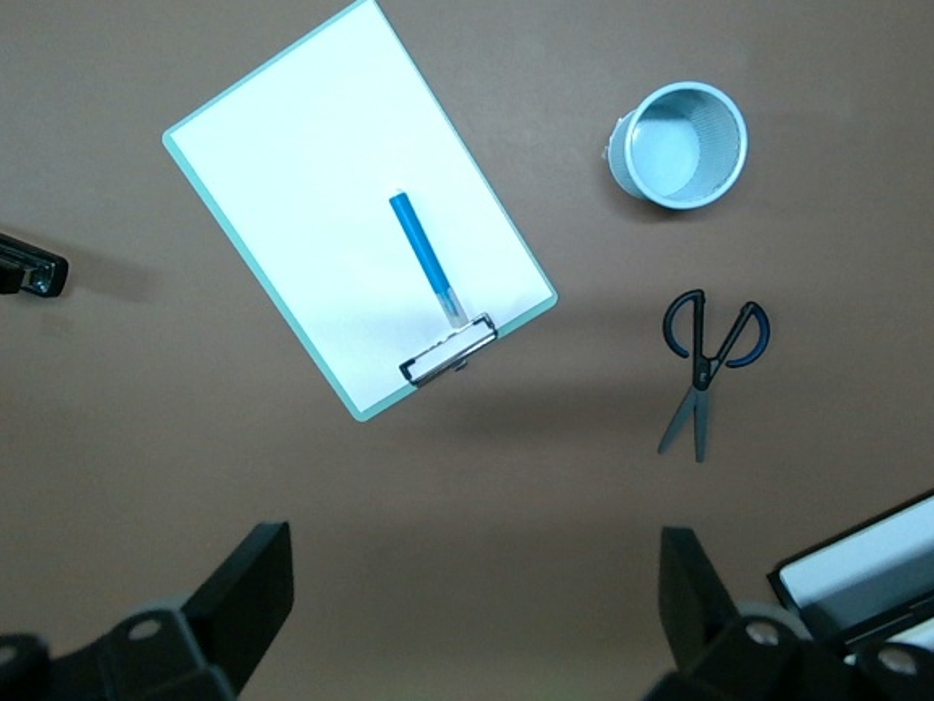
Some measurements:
Q: Robot, is the blue marker at <401, 205> under 700 millimeters from your finger tips? Reply YES or NO.
A: YES
